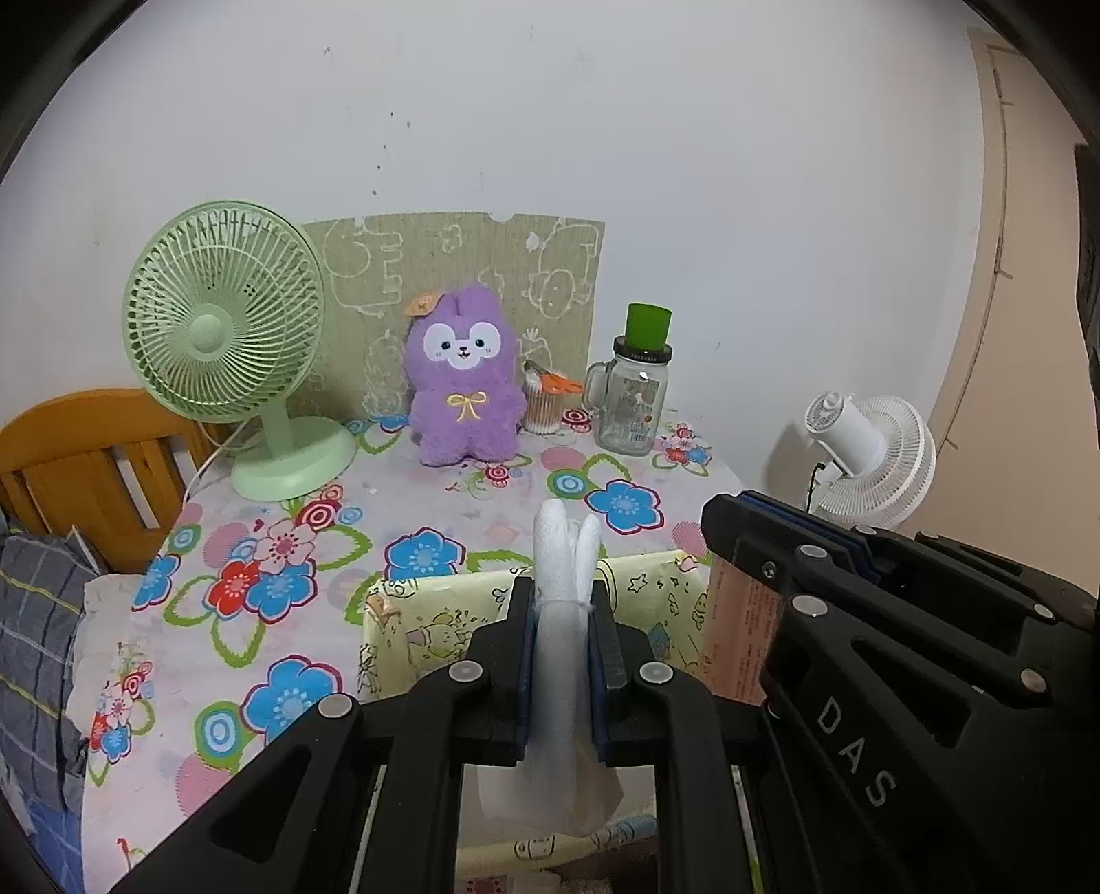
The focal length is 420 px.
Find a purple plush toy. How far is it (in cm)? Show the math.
Location: (460, 352)
Edges: (410, 380), (514, 370)
Span in the image = √((514 - 410)² + (380 - 370)²) = 104 px
Actual span ≈ 12.3 cm
Depth = focal length × actual span / span in the image = 420 × 12.3 / 104 = 49.7 cm
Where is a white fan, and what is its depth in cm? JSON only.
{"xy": [880, 442], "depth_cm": 59.7}
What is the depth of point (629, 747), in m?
0.065
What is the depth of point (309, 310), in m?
0.302
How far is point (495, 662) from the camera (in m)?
0.083
